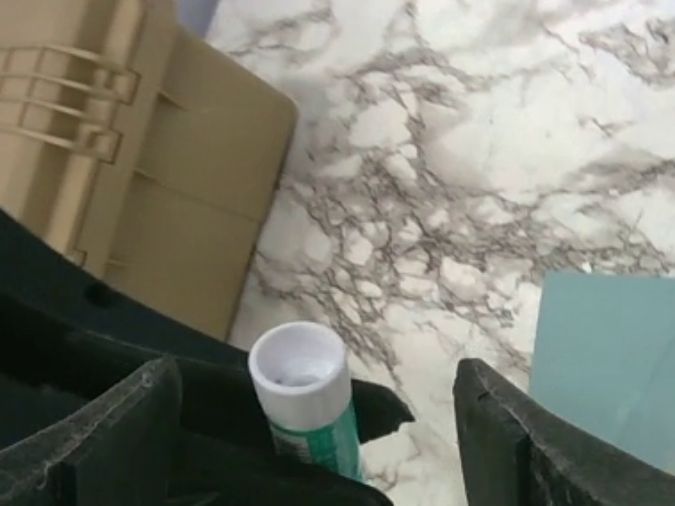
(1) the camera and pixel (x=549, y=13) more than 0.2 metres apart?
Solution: yes
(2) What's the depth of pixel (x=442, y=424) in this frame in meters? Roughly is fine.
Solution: 0.45 metres.
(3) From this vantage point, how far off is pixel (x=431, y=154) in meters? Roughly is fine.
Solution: Around 0.50 metres.
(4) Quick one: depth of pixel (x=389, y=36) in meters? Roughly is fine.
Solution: 0.56 metres or so.
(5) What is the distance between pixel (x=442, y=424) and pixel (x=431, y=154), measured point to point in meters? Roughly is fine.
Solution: approx 0.19 metres
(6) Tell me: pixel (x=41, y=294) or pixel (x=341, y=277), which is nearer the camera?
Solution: Pretty sure it's pixel (x=41, y=294).
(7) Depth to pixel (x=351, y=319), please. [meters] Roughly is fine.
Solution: It's 0.52 metres away.
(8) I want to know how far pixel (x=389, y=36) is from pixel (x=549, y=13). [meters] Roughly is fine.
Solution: Just about 0.13 metres.
